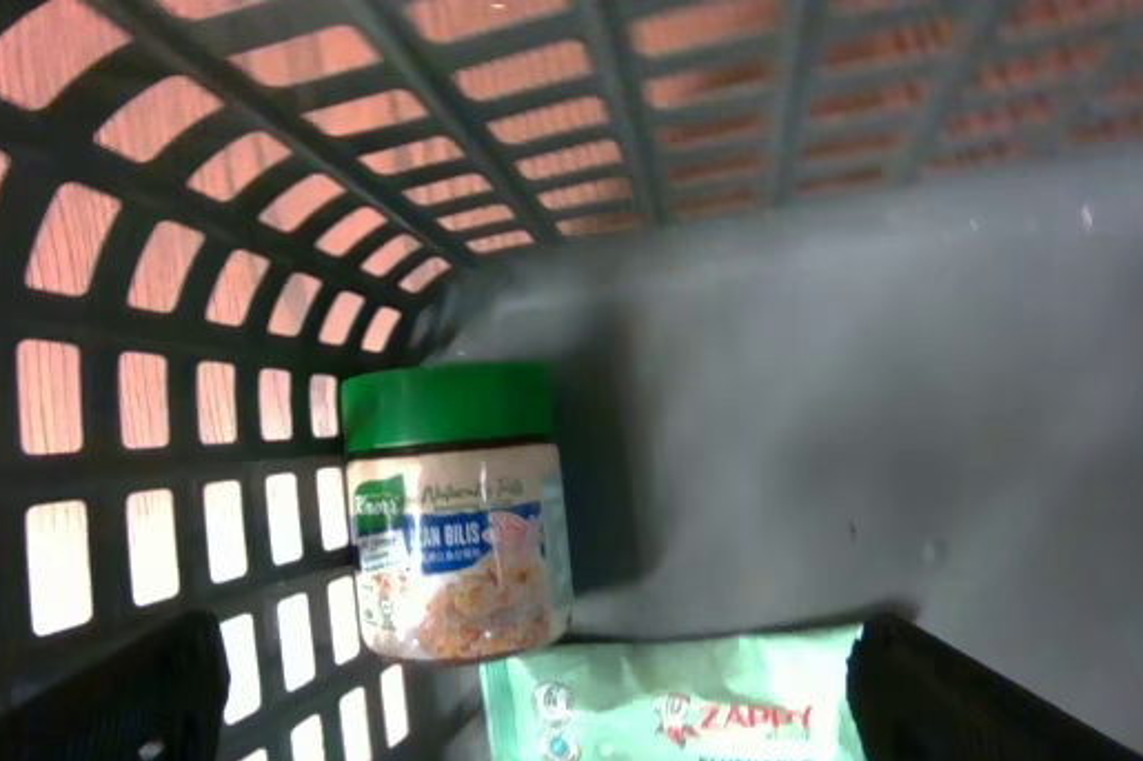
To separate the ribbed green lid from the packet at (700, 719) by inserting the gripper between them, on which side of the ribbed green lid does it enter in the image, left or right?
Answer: Right.
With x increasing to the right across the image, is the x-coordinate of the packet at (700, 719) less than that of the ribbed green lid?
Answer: No.
